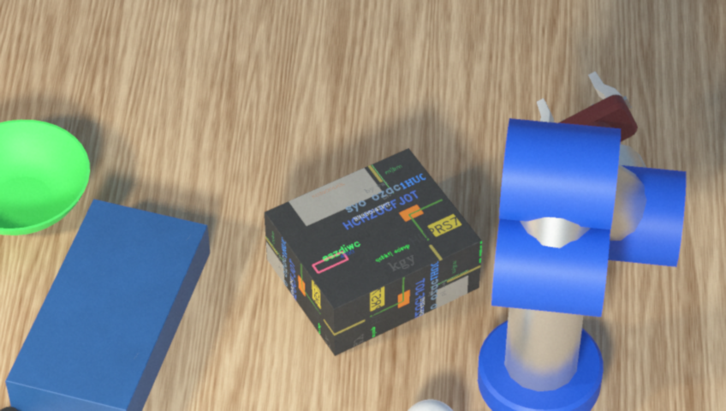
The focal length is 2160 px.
The box at pixel (372, 251) is at a depth of 2.2 m.
The camera depth at the spot at pixel (482, 361) is 2.2 m.
The spot at pixel (24, 11) lies at roughly 2.6 m from the camera.
The spot at pixel (68, 31) appears at a camera distance of 2.5 m.
The z-distance from the camera to the spot at pixel (331, 335) is 2.2 m.
Seen from the camera, the spot at pixel (349, 224) lies at a depth of 2.2 m.
Along the camera's viewing axis, the spot at pixel (246, 91) is 2.5 m out.
